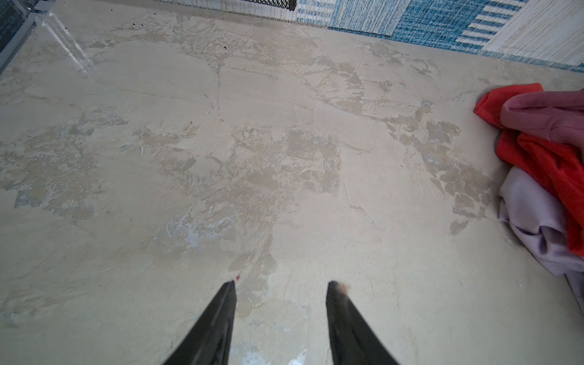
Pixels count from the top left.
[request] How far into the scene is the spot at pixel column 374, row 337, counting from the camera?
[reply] ~6.2 cm
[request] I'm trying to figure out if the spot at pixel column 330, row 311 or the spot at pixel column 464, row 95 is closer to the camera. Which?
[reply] the spot at pixel column 330, row 311
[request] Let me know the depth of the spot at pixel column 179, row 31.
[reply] ~32.1 cm
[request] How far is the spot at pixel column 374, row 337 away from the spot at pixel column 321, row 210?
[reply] ~17.9 cm
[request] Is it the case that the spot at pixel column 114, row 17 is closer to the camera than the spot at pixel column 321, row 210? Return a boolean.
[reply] false
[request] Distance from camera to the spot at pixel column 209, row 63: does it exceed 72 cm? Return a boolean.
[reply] false
